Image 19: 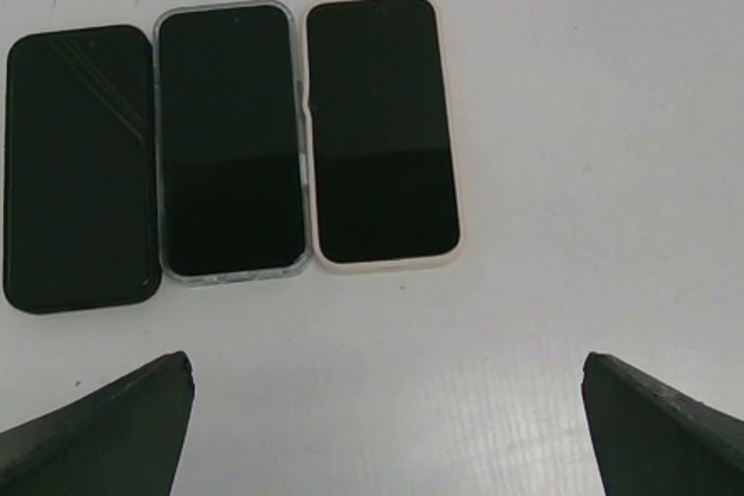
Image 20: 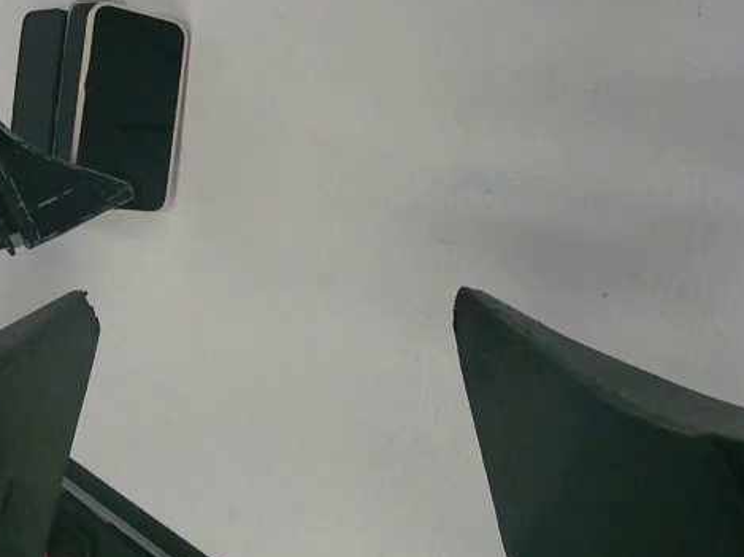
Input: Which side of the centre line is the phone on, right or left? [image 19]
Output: left
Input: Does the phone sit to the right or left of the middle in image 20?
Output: left
